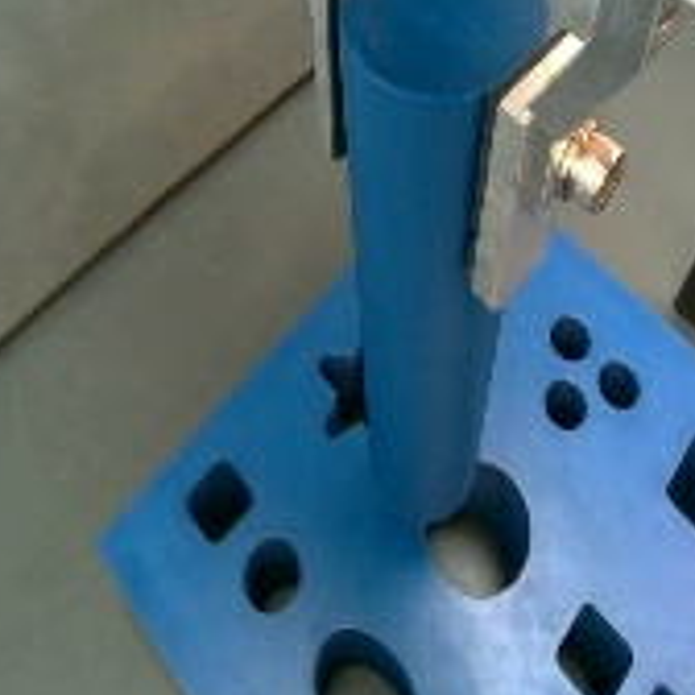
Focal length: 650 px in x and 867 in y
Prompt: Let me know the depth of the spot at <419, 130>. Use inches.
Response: The camera is 4.5 inches from the spot at <419, 130>.

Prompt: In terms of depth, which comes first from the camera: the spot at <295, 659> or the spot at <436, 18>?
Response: The spot at <436, 18> is nearer.

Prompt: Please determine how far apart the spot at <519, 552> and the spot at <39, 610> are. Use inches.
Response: I'd say 8.5 inches.

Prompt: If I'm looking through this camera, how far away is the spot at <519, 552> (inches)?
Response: I'd estimate 10.8 inches.

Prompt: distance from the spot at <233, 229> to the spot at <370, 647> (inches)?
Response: Close to 8.1 inches.

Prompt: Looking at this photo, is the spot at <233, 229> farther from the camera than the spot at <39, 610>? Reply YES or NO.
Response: YES.

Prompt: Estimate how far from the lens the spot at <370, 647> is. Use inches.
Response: About 10.1 inches from the camera.

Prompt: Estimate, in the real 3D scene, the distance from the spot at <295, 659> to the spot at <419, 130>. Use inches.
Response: Just about 6.8 inches.

